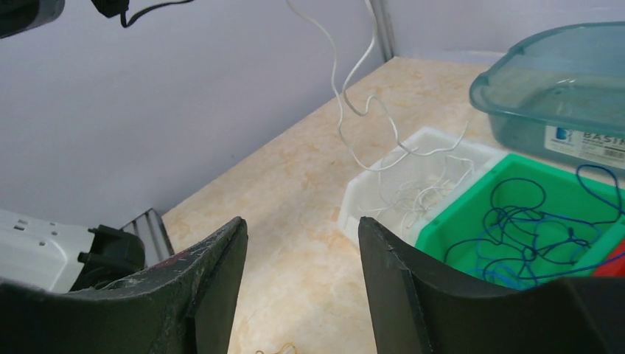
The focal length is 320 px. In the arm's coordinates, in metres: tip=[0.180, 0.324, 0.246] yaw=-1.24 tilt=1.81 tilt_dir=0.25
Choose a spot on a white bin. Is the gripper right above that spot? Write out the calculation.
White bin: pixel (412, 178)
Going straight down, the gripper lands: below the image
Offset right in the image ≈ 0.085 m
Offset up in the image ≈ 0.253 m
Image right, in the arm's axes = (cos(yaw), sin(yaw)) = (cos(-1.24), sin(-1.24)) = (0.325, -0.946)
Image up, in the arm's axes = (-sin(yaw), cos(yaw)) = (0.946, 0.325)
Move = offset right × image right + offset up × image up = 0.085 × (0.325, -0.946) + 0.253 × (0.946, 0.325) = (0.267, 0.002) m
Goal = tip + move = (0.180, 0.324) + (0.267, 0.002) = (0.447, 0.326) m
Length of the move = √(0.267² + 0.002²) = 0.267 m
Lined up (within 0.02 m)? 0.267 ≥ 0.02, so no
